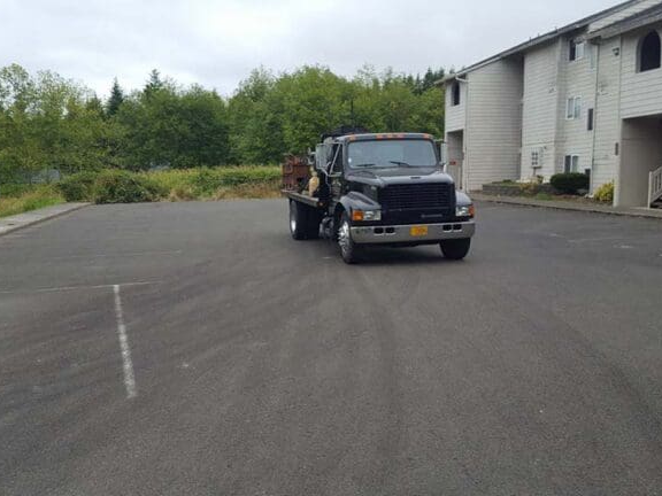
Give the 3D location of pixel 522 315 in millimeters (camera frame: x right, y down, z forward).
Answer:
(2155, 757, 8422)

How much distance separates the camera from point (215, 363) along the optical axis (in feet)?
22.2

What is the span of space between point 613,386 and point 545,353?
1.08 meters

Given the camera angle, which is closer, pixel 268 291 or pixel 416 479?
pixel 416 479

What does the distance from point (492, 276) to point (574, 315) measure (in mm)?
3099

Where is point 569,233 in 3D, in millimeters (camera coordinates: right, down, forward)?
(5671, -342, 17756)

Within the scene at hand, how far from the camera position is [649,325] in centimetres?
774

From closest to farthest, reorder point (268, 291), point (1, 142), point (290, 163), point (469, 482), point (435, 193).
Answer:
point (469, 482)
point (268, 291)
point (435, 193)
point (290, 163)
point (1, 142)

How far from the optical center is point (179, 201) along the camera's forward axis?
44.5m

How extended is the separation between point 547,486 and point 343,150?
10.9 meters

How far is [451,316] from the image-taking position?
27.8 ft

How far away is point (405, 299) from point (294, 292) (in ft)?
5.44

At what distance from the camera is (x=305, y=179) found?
59.4ft

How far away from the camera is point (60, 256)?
1611 cm

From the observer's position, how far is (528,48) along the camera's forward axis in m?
36.7

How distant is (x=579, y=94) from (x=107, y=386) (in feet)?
99.5

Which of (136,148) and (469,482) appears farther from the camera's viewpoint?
(136,148)

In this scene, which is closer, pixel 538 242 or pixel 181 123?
pixel 538 242

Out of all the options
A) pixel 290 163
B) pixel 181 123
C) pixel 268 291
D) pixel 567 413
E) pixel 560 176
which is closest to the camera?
pixel 567 413

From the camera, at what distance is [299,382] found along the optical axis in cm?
607

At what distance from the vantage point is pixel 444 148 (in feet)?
48.0

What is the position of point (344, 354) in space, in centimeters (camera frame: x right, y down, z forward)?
(12, 98, 693)

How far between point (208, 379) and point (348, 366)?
1.19 m
